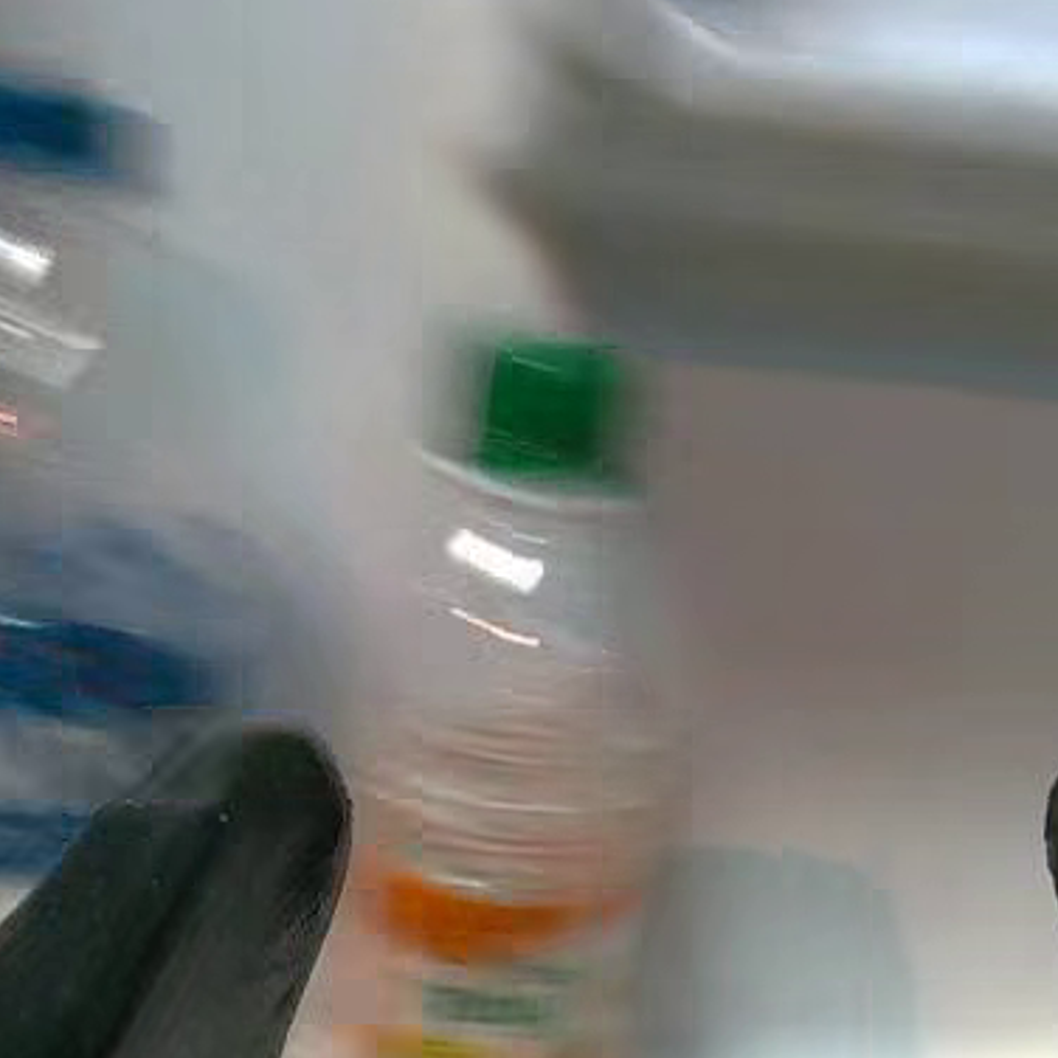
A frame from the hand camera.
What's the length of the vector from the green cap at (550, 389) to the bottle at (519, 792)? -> I get 6.9 centimetres.
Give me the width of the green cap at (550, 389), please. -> Around 2.3 centimetres across.
